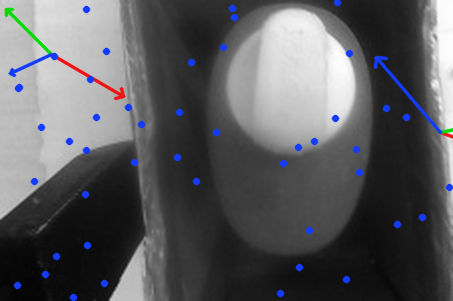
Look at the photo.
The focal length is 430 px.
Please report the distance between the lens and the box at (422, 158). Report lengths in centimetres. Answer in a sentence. In this image, the depth of the box at (422, 158) is roughly 14.2 centimeters.
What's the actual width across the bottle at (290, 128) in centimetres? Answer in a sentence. To grasp the bottle at (290, 128), the gripper must open about 4.8 centimeters.
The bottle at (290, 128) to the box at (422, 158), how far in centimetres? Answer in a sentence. The actual distance between the bottle at (290, 128) and the box at (422, 158) is close to 5.9 centimeters.
